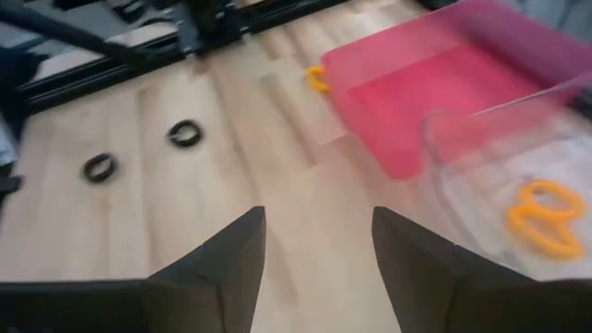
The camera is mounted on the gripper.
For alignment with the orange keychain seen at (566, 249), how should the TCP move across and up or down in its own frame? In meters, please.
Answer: 0.232 right, then 0.104 down
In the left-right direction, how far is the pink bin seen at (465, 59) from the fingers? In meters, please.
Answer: 0.239 right
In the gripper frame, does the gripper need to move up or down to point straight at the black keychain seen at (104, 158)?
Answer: down
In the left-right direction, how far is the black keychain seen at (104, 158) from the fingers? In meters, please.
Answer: 0.277 left
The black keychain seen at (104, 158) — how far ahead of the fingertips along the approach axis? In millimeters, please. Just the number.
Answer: 300
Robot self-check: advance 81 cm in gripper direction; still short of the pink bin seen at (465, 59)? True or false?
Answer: false
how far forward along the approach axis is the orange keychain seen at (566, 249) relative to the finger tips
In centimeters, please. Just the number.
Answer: 12.6
